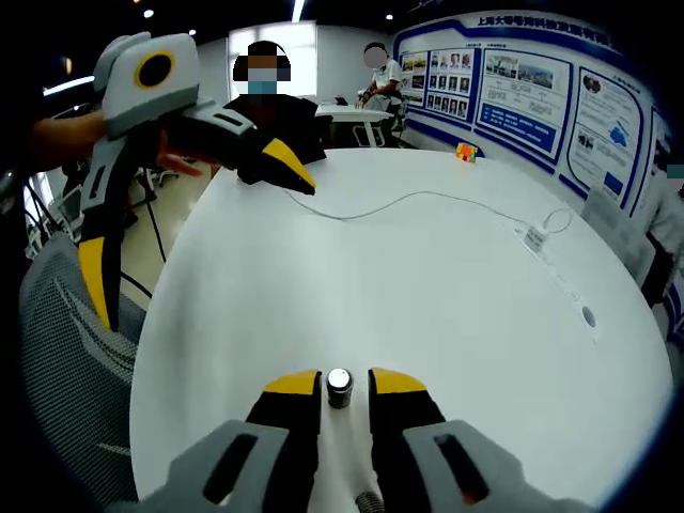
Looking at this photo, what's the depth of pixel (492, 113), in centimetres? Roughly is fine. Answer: Looks like 166 cm.
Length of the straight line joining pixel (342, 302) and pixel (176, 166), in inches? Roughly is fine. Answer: That's roughly 8 in.
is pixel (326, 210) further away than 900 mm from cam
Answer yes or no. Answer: no
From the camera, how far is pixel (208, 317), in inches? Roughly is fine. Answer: Estimated at 8 in.
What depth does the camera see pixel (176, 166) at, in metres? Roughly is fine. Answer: It's roughly 0.16 m from the lens.
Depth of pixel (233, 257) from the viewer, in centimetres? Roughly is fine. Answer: I'd estimate 26 cm.
